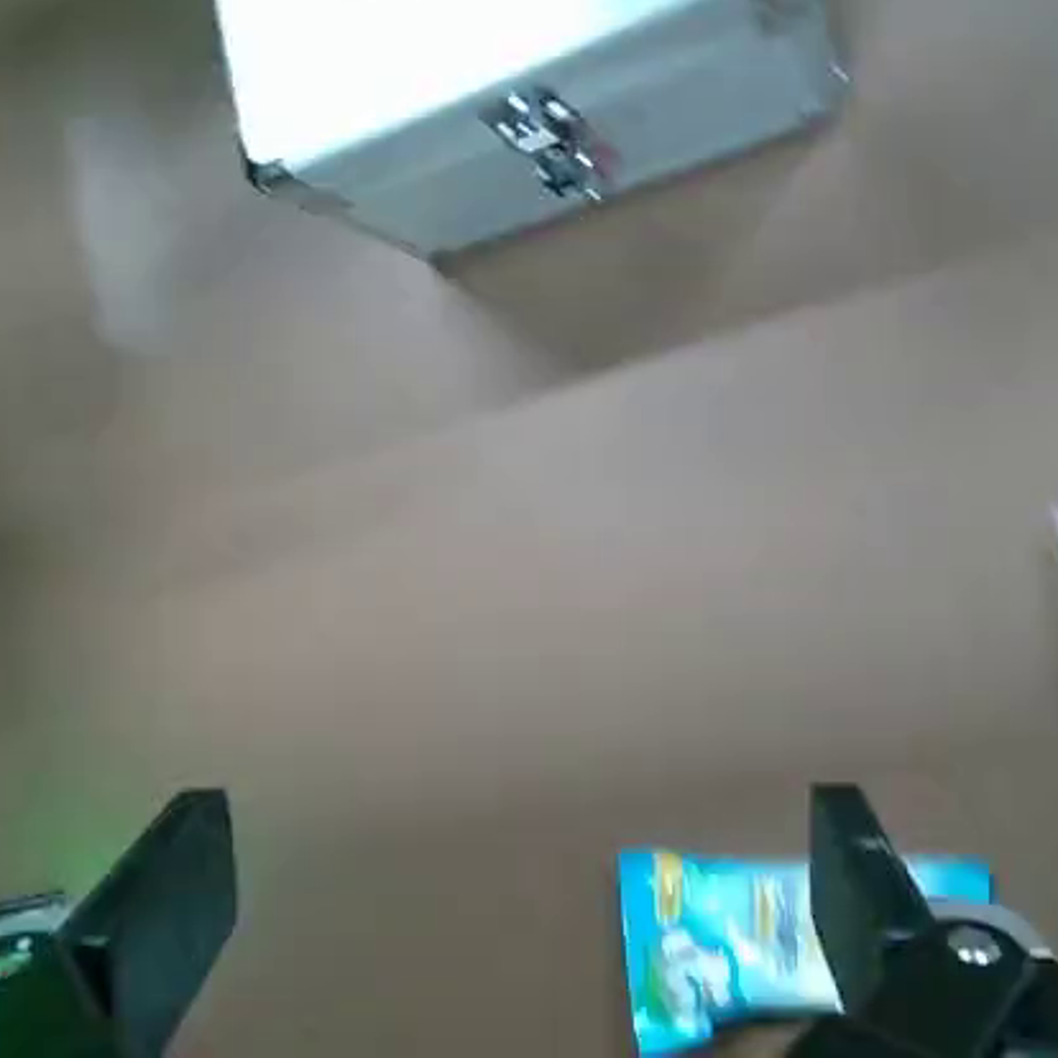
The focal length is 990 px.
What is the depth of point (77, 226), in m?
0.678
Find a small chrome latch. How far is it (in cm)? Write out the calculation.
Position in the image: (532, 123)
Opposite edges: (534, 164), (584, 120)
Span in the image = sqrt((584 - 534)^2 + (164 - 120)^2) = 67 px
Real span ≈ 2.9 cm
Depth = focal length * real span / span in the image = 990 * 2.9 / 67 = 42.9 cm
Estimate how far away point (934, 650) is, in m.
0.464
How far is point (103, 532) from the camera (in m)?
0.656
